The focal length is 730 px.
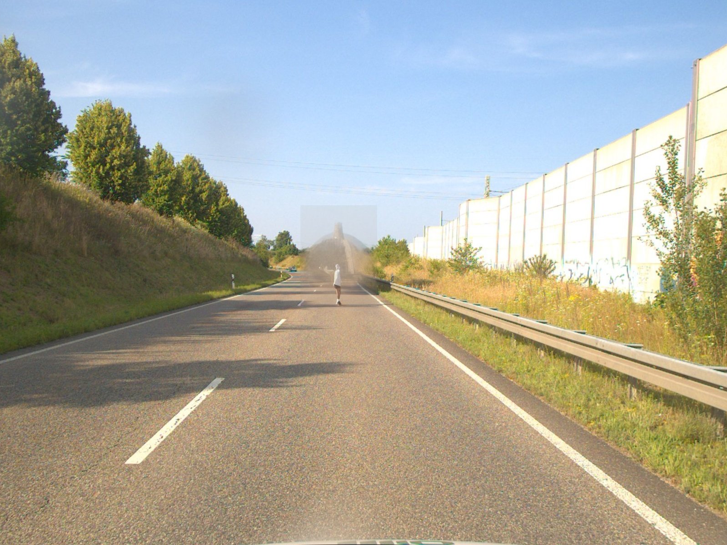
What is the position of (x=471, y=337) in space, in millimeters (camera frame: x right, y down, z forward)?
(2253, 1303, 15364)

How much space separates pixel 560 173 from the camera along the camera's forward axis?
4019 centimetres

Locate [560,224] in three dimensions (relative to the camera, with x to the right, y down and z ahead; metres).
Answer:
(10.67, -2.48, 39.84)

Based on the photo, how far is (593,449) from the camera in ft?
20.6

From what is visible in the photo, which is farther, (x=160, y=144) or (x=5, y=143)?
(x=160, y=144)

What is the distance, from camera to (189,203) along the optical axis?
79.6 meters

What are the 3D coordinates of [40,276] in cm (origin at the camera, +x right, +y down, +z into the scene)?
(-1065, 13, 2411)

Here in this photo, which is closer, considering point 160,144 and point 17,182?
point 17,182

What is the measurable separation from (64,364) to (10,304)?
1002 centimetres

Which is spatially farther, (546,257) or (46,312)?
(546,257)

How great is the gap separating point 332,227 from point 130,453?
35.1m

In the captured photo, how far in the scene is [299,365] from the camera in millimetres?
11440

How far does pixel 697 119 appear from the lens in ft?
63.1

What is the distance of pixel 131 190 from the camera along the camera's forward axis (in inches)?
1956

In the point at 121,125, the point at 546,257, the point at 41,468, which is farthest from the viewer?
the point at 121,125

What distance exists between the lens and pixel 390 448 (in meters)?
6.17

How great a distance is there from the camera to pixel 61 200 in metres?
35.8

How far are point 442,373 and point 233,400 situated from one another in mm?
3566

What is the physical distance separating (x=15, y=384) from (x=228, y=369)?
2.88 m

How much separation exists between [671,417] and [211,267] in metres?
54.7

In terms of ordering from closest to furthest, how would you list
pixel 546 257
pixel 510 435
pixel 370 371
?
pixel 510 435
pixel 370 371
pixel 546 257

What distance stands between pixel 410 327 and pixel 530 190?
3104 centimetres

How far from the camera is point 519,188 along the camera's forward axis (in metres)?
51.0
